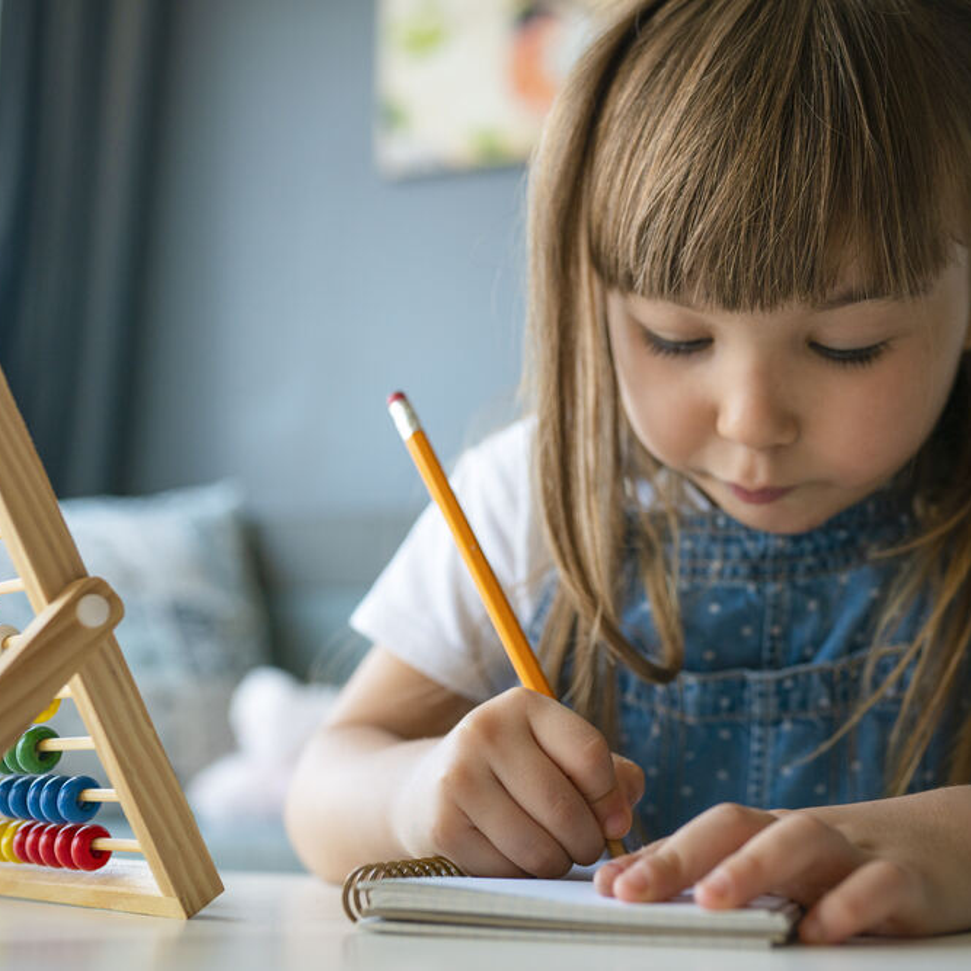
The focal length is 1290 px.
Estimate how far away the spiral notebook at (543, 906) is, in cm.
46.3
